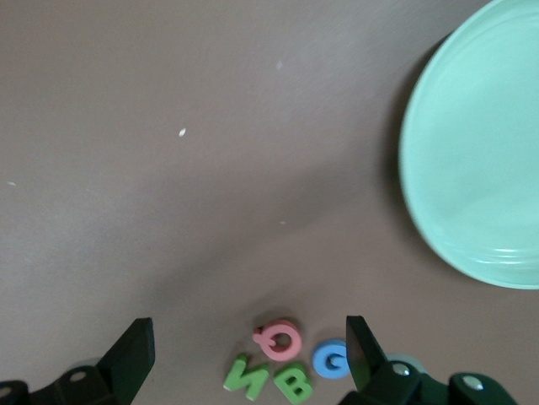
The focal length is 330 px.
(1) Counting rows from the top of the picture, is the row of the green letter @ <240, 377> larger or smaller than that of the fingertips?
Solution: larger
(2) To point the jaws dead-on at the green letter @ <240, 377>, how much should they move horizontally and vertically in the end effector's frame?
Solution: 1.4 cm to the left and 9.4 cm down
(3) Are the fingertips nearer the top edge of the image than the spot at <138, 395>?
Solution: yes
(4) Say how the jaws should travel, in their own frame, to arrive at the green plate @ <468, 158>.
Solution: 15.3 cm to the right, 8.4 cm up and 7.7 cm forward
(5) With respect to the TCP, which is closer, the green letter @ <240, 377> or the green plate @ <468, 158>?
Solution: the green letter
